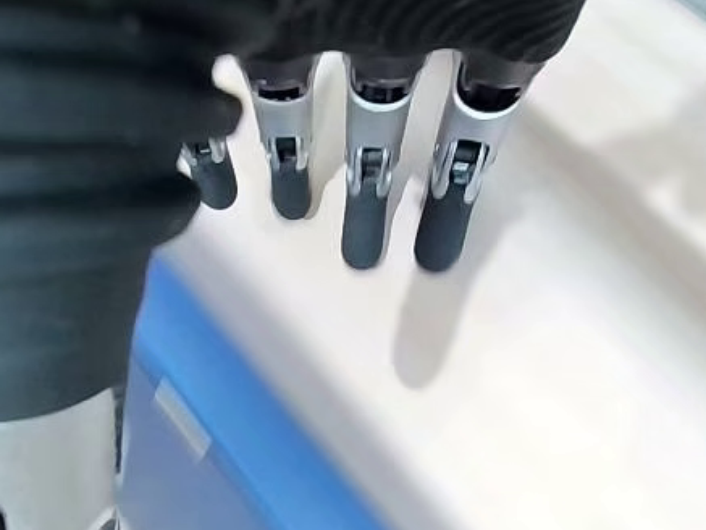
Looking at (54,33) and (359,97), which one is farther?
(359,97)

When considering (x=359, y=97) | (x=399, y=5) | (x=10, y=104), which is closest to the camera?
(x=10, y=104)

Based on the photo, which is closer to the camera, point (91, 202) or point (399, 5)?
point (91, 202)

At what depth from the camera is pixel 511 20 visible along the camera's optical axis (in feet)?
0.300

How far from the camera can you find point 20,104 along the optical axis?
0.119 ft

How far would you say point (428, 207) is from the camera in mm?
155

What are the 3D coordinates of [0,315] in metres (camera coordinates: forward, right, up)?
(0.042, -0.032, -0.004)

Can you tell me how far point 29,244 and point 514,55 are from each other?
0.094 meters

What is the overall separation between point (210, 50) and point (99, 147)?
1.5 centimetres

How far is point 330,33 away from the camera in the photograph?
0.277 ft

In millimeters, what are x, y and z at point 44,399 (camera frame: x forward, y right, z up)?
(48, -32, -14)

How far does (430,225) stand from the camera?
153 millimetres

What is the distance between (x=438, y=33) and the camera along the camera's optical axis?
95 mm

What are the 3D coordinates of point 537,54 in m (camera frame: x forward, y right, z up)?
(0.104, 0.033, 0.038)

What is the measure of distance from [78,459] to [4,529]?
0.014m

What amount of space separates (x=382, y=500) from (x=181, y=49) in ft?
0.615

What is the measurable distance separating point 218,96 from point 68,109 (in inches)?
0.69

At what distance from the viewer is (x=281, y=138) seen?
0.492ft

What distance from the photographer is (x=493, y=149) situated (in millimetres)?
146

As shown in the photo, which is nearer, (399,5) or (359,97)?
(399,5)

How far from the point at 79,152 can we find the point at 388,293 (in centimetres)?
15.9

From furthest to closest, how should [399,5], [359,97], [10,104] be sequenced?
[359,97], [399,5], [10,104]

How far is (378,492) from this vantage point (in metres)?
0.194
